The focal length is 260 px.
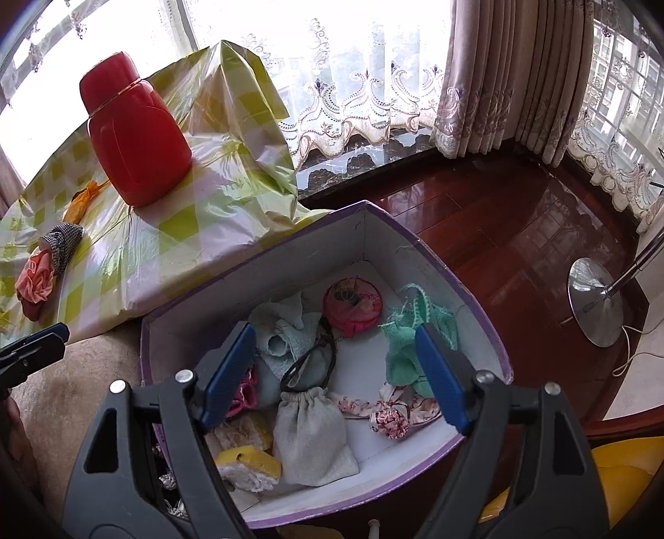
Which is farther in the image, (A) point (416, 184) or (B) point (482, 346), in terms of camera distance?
(A) point (416, 184)

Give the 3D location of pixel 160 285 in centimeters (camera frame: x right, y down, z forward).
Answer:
(-17.7, 2.7, 21.4)

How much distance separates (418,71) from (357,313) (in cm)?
109.4

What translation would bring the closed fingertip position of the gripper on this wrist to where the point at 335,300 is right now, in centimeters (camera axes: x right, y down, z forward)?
(-0.2, 1.7, 18.8)

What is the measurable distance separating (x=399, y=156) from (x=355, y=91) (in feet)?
1.310

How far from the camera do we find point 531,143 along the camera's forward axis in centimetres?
108.6

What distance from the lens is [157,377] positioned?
0.672 feet

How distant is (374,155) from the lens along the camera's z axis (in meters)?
1.141

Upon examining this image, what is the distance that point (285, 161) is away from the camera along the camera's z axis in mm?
289

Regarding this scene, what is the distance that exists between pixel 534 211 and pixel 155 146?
1481mm

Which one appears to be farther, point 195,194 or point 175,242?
point 195,194

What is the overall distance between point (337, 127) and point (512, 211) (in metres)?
0.912

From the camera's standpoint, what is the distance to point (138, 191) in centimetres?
26.8

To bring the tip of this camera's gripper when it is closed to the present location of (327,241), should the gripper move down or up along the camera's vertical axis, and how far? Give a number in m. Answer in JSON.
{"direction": "up", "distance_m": 0.055}

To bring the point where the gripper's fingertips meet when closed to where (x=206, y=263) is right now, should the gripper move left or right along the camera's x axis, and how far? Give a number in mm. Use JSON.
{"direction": "left", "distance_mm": 124}

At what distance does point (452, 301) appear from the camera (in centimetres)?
23.0

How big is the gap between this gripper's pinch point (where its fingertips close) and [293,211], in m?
0.151

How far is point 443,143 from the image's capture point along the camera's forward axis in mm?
1042

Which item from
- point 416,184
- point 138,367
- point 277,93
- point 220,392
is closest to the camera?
point 220,392

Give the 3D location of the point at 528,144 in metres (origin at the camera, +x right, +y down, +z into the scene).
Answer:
(1.173, -0.695, 1.114)

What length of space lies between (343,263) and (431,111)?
1.097 meters

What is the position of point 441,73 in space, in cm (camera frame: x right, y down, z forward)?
(48.7, -85.2, 87.5)

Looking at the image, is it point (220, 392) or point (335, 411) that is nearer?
point (220, 392)

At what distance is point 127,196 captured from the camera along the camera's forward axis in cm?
27.1

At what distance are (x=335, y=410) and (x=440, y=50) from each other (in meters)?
1.263

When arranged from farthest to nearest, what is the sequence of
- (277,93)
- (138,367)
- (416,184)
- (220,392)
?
1. (416,184)
2. (277,93)
3. (138,367)
4. (220,392)

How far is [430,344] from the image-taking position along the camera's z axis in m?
0.097
